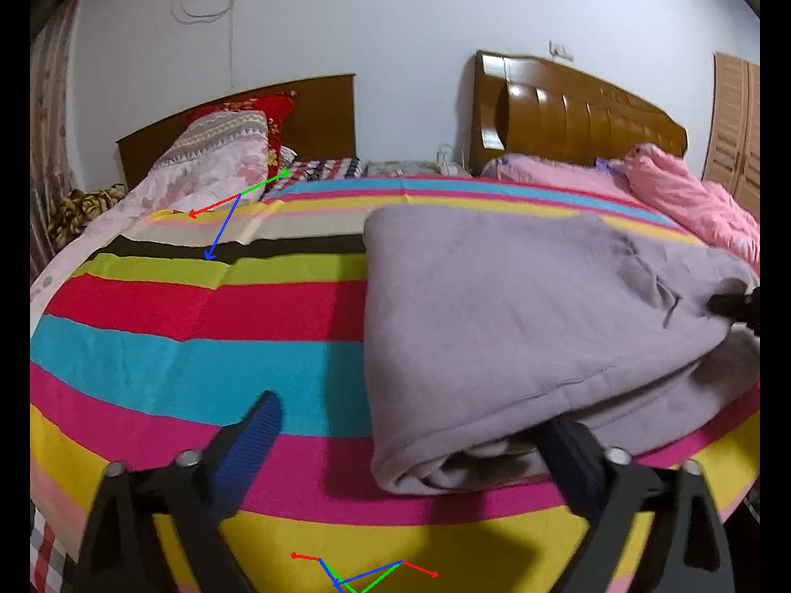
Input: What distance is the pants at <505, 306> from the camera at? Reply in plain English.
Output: In camera coordinates, the pants at <505, 306> has a depth of 0.135 meters.
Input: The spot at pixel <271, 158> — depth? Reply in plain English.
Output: Looking through the camera, the spot at pixel <271, 158> is about 1.073 meters away.
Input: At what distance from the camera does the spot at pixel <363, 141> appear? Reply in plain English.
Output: From the lens, the spot at pixel <363, 141> is about 1.432 meters away.
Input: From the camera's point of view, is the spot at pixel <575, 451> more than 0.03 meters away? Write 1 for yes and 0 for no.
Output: 1
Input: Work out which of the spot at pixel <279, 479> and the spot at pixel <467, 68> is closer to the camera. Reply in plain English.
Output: In the depth comparison of the spot at pixel <279, 479> and the spot at pixel <467, 68>, the closer one is the spot at pixel <279, 479>.
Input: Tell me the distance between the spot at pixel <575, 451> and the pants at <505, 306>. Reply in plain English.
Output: The straight-line distance between the spot at pixel <575, 451> and the pants at <505, 306> is 0.078 meters.
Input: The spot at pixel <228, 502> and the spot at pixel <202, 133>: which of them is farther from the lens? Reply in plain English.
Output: Depth comparison of the spot at pixel <228, 502> and the spot at pixel <202, 133>: the farther is the spot at pixel <202, 133>.
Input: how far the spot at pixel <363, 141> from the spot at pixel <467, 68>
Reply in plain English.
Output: The direct distance between the spot at pixel <363, 141> and the spot at pixel <467, 68> works out to 0.676 meters.
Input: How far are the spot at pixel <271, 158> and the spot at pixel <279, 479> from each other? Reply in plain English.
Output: Measured point to point, the spot at pixel <271, 158> and the spot at pixel <279, 479> are 1.235 meters apart.
